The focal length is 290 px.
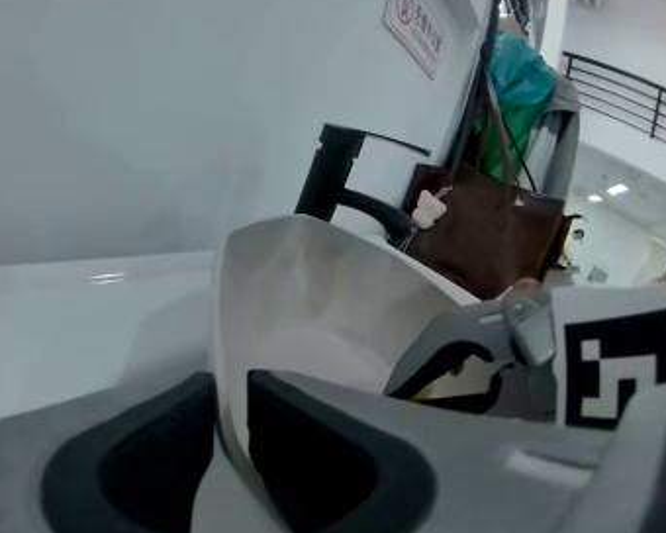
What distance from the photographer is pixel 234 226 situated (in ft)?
1.147

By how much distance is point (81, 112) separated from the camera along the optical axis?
15.2 centimetres

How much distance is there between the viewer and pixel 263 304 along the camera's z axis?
0.226 meters

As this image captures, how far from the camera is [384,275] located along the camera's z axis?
0.292m

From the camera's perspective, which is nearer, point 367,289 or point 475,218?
point 367,289

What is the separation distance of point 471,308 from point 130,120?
11.75 inches

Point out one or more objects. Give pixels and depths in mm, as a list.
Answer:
- wall sign [416, 20]: 455 mm

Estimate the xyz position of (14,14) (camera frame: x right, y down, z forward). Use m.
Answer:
(-0.194, -0.169, 0.076)

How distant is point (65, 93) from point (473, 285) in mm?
716

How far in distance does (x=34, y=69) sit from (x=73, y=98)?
0.125 ft

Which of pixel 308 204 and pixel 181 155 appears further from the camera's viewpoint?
pixel 308 204

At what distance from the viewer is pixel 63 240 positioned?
0.614 feet

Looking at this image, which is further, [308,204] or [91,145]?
[308,204]

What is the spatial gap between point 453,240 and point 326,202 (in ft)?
1.509

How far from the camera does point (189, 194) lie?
0.904 ft

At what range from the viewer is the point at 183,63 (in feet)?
0.660

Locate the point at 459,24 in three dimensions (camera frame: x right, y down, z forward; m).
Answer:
(0.335, -0.535, 0.578)

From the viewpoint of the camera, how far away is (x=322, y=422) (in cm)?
7.8
